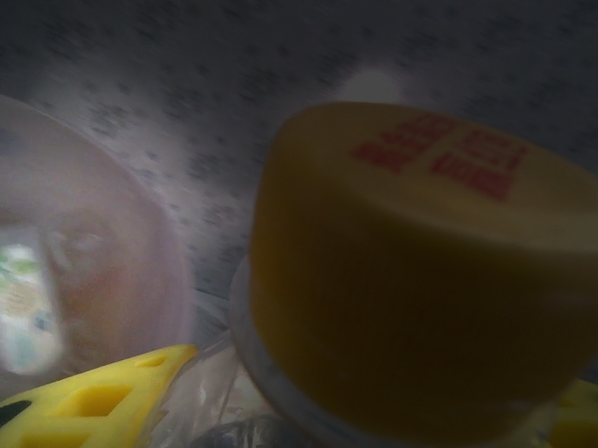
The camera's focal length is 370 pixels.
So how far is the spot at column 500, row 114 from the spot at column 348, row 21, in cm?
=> approx. 23.2cm
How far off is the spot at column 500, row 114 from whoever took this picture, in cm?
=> approx. 45.7cm
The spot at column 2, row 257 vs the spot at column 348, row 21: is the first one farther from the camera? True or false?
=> false
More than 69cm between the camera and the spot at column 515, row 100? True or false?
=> false
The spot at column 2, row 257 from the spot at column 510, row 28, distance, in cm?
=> approx. 49.1cm
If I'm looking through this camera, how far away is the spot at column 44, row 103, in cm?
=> approx. 38.9cm
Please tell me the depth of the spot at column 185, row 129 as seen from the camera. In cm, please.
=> approx. 42.8cm
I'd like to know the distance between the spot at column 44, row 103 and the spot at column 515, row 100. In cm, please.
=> approx. 54.3cm
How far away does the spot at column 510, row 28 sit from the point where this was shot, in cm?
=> approx. 38.4cm
